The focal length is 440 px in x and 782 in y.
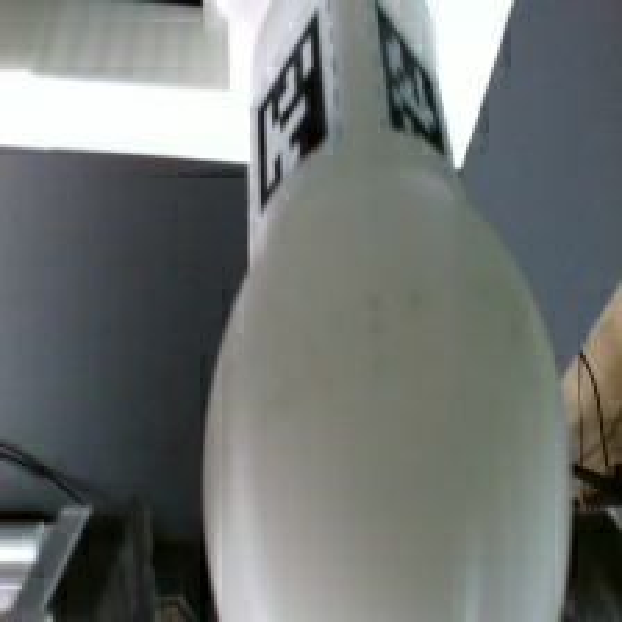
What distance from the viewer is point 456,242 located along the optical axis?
0.062m

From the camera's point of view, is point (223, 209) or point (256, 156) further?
point (223, 209)

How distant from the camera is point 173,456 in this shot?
36.5 centimetres

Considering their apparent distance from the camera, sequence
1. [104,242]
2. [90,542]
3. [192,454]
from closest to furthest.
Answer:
[90,542] < [104,242] < [192,454]

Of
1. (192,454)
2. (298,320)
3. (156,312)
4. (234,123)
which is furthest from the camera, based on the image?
(192,454)

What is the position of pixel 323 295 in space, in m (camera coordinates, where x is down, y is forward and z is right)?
(-0.001, 0.060, 0.001)

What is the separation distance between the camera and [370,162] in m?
0.068

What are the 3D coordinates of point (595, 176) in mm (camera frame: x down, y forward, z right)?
(-40, 243, 155)

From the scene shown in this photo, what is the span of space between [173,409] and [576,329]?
294 mm

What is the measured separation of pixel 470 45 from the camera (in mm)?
165

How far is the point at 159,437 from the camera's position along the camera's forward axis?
34.9 centimetres

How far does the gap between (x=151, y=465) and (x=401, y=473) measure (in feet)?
1.160

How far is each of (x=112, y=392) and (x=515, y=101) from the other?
27.9 cm

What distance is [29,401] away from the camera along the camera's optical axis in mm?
315

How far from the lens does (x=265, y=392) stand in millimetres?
63

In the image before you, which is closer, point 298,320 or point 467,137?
point 298,320

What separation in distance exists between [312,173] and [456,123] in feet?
0.425

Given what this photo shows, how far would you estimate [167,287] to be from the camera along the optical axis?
26.6cm

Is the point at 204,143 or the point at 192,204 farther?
the point at 192,204

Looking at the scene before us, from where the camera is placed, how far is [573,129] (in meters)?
0.226

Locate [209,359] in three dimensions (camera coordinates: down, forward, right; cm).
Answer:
(2.1, 30.3, -7.3)

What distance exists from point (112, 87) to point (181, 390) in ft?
0.581

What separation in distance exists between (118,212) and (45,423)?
0.512ft
